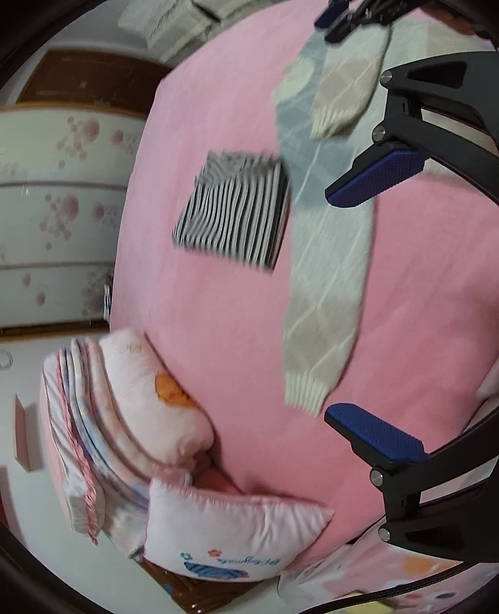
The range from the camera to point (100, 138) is 125.2 cm.
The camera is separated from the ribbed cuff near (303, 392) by 37.5 cm.
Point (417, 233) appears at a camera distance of 24.1 cm.
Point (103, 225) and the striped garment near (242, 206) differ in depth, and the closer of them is the striped garment near (242, 206).
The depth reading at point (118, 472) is 35.3 cm.
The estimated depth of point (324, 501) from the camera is 34.5 cm.
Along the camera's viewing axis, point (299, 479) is 38.6 cm out.
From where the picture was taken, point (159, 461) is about 43.3 cm away.
